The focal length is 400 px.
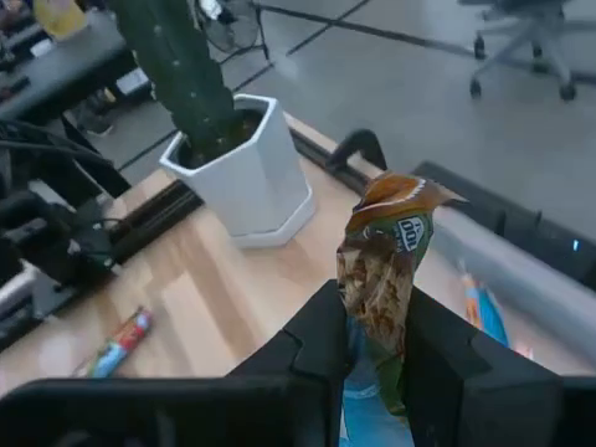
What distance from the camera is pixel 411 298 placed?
0.293ft

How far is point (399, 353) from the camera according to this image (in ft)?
0.283

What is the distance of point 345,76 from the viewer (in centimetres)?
250.4

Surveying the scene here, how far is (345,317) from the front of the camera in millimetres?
86

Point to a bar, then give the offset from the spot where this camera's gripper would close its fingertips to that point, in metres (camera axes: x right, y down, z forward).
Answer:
(381,279), offset (0.000, -0.006, -0.018)

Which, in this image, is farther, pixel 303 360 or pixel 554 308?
pixel 554 308

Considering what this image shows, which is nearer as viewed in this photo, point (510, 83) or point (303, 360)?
point (303, 360)

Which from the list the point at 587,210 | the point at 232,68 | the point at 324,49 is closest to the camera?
the point at 587,210

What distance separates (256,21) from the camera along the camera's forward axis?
3346 mm

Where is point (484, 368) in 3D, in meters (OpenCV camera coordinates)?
(0.028, 0.022, 0.059)

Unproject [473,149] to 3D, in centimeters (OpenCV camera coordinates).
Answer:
(74.7, -31.4, 165.9)

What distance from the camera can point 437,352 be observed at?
6.6cm

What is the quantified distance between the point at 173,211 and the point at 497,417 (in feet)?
1.993

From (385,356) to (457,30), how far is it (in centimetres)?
272.6

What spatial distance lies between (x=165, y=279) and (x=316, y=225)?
21.5cm

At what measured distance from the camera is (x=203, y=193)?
1.425ft

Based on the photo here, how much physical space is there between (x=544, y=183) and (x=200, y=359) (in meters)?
1.430

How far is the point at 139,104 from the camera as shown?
3.473 metres
